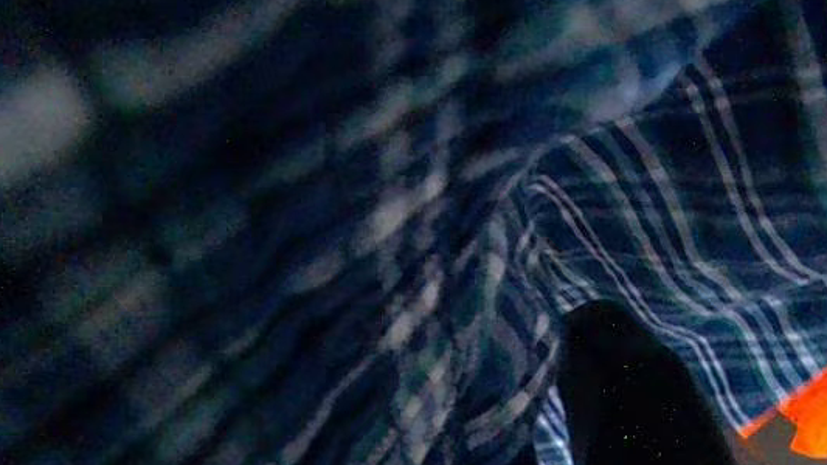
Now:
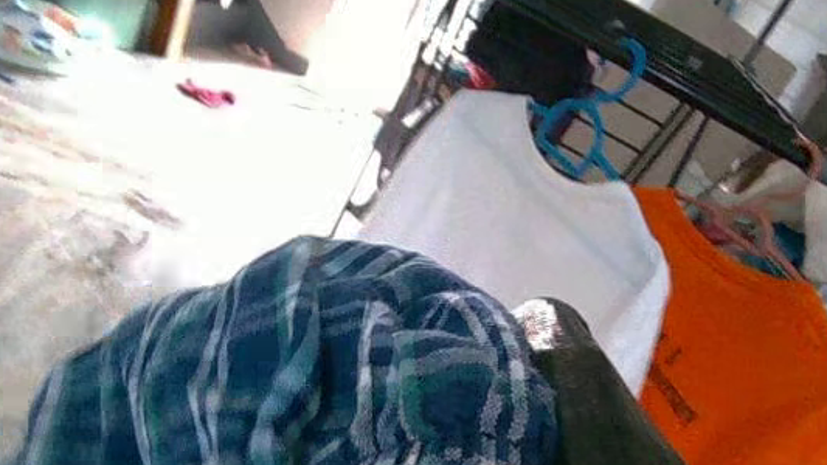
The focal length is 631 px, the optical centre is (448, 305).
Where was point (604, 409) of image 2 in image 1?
on the gripper
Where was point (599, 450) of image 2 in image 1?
on the gripper
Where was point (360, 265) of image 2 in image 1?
on the gripper
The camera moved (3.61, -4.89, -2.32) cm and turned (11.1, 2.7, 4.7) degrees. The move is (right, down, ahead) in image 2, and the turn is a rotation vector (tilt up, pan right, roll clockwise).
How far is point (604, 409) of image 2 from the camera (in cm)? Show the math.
Same point in image 1: it moves with the camera, so can't triangulate
Depth ≈ 6.9 cm
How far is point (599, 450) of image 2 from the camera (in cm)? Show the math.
Same point in image 1: it moves with the camera, so can't triangulate
Depth ≈ 6.4 cm
